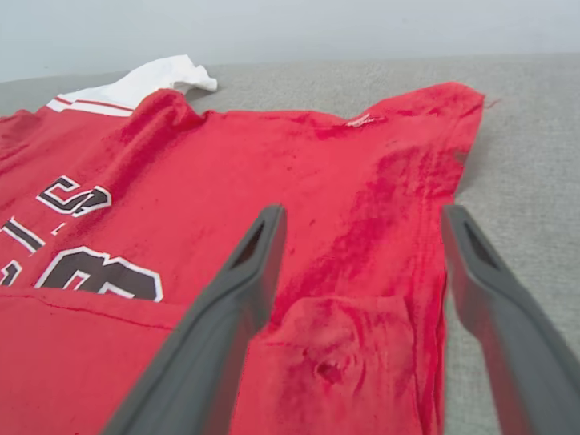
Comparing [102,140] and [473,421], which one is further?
[102,140]

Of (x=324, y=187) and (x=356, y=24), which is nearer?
(x=324, y=187)

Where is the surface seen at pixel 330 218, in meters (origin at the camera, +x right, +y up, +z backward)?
(0.021, 0.000, -0.203)

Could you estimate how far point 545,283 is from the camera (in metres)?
0.158

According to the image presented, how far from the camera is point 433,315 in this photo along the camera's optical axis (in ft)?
0.521

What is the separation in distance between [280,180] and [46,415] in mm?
156

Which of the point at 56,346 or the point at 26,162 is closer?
the point at 56,346

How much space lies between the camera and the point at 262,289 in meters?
0.087

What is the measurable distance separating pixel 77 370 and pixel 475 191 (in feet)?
0.692

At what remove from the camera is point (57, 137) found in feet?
1.137

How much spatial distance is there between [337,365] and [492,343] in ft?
0.318

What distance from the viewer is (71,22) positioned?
68.6 cm

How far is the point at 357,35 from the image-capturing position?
51.4 centimetres

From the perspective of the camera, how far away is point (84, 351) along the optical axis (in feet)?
0.653

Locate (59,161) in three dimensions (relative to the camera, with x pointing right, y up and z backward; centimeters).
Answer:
(-17.3, 4.4, -32.5)

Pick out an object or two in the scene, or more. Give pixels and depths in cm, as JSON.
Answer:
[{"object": "garment", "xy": [248, 150], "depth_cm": 27.6}]

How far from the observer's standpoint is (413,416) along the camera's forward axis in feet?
0.454

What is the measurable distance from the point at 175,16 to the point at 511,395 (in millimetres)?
666
